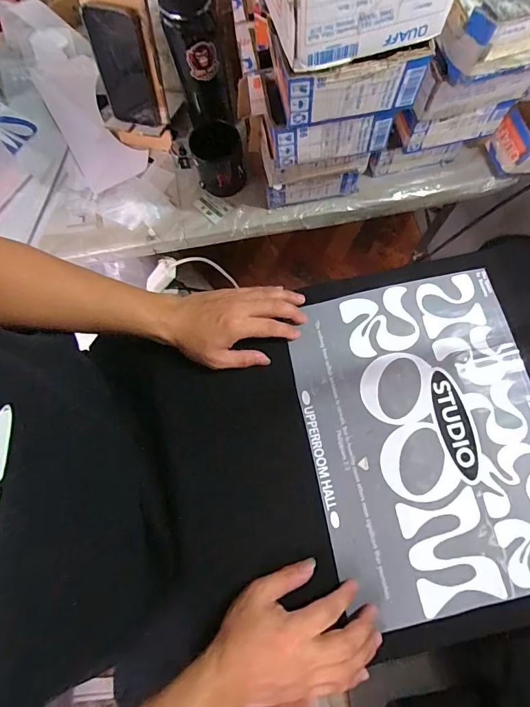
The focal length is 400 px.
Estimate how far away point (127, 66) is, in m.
0.61
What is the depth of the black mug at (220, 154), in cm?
66.3
